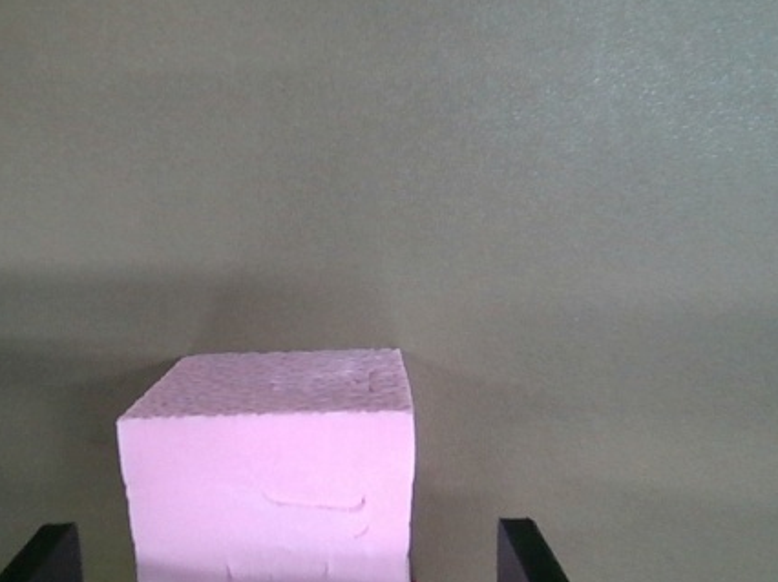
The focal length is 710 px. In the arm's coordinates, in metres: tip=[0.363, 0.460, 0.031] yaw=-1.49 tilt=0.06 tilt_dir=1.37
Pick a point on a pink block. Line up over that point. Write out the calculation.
Pink block: pixel (269, 460)
Where the gripper would land: (290, 533)
Error right in the image ≈ -0.001 m
Error up in the image ≈ 0.027 m
Image right, in the arm's axes = (cos(yaw), sin(yaw)) = (cos(-1.49), sin(-1.49)) = (0.081, -0.997)
Image up, in the arm's axes = (-sin(yaw), cos(yaw)) = (0.997, 0.081)
Move = error right × image right + error up × image up = -0.001 × (0.081, -0.997) + 0.027 × (0.997, 0.081) = (0.027, 0.003) m
Goal = tip + move = (0.363, 0.460) + (0.027, 0.003) = (0.390, 0.463) m
Length of the move = √(0.027² + 0.003²) = 0.027 m
Lined up before the move (within 0.02 m)? 0.027 ≥ 0.02, so no
